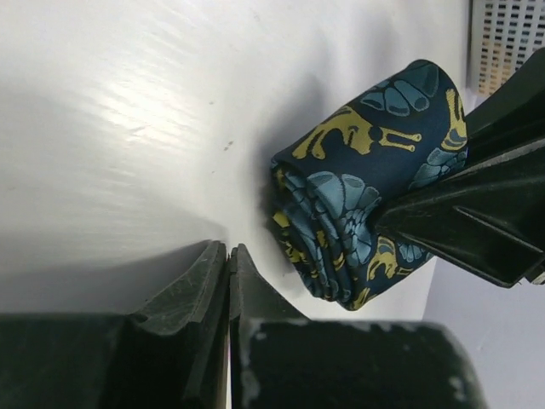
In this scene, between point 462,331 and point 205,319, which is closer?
point 205,319

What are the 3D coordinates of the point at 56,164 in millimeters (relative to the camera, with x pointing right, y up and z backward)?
(-55, 10, -90)

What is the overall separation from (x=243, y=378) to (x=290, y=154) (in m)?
0.129

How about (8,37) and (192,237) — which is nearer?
(8,37)

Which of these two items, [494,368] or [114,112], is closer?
[114,112]

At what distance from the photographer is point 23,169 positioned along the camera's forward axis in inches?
3.29

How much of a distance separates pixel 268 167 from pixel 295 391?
0.479ft

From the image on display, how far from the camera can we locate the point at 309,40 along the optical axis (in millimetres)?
179

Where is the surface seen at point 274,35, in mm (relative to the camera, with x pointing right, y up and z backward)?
(1, 71, -156)

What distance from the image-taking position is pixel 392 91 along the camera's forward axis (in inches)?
6.31

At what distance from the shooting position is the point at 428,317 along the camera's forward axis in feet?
2.355

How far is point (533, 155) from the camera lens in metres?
0.168

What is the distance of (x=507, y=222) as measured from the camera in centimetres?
18.1

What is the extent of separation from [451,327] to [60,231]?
0.749 metres

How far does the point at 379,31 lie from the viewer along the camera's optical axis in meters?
0.250

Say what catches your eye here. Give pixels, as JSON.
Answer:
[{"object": "rolled tie", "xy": [353, 179]}]

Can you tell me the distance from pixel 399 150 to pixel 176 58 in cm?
9.4

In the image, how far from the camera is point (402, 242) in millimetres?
182
